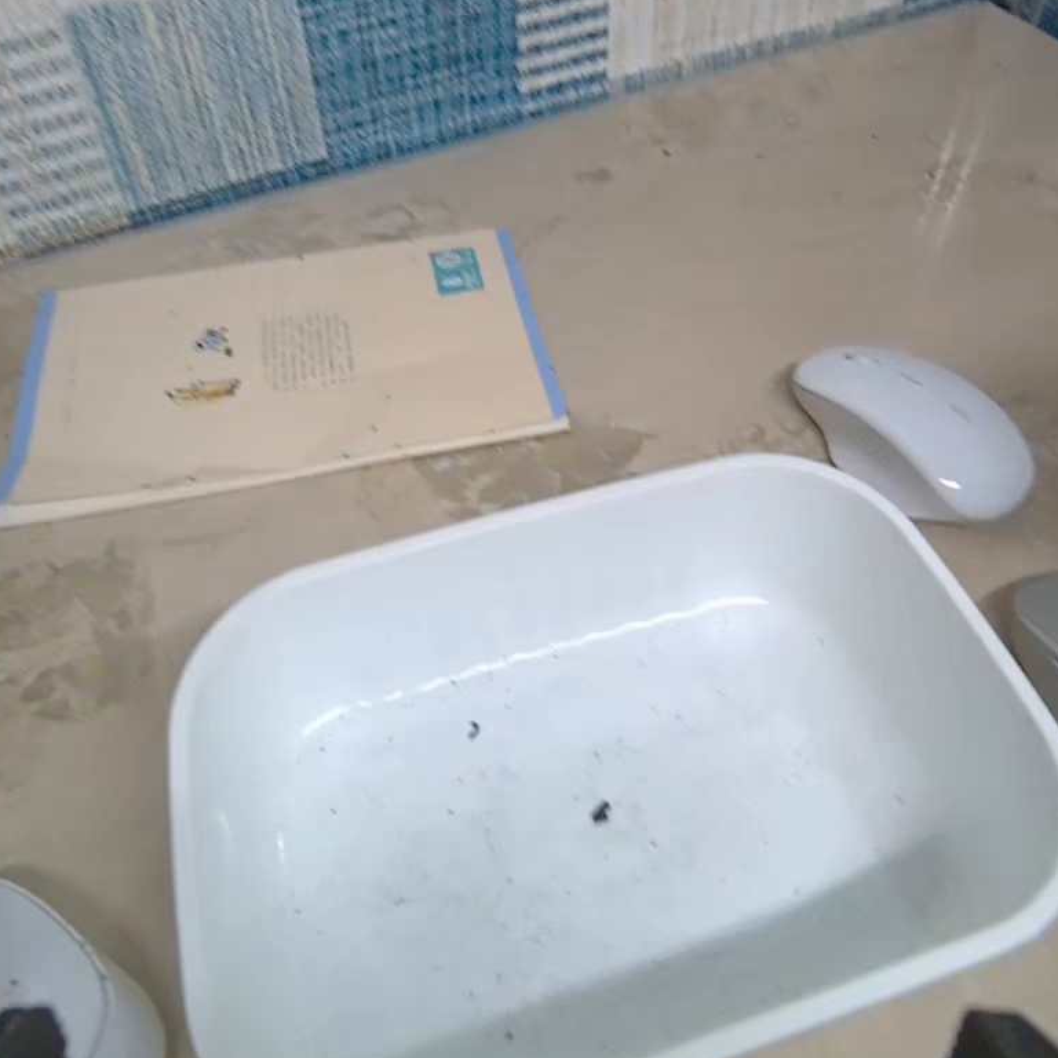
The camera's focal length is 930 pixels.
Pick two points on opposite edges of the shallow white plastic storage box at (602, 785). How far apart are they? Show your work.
Real size: about 24.6 cm
Opposite edges: (179, 932), (1001, 647)
Apparent size = sqrt((1001 - 179)^2 + (932 - 647)^2) = 870 px
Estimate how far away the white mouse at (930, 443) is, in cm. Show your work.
Real size: about 10.9 cm
Opposite edges: (807, 358), (1018, 504)
Apparent size = sqrt((1018 - 807)^2 + (504 - 358)^2) = 257 px
Depth = focal length * real size / apparent size = 930 * 10.9 / 257 = 39.4 cm
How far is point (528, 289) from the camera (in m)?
0.497
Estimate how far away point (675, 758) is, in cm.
32.9
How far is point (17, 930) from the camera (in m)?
0.280
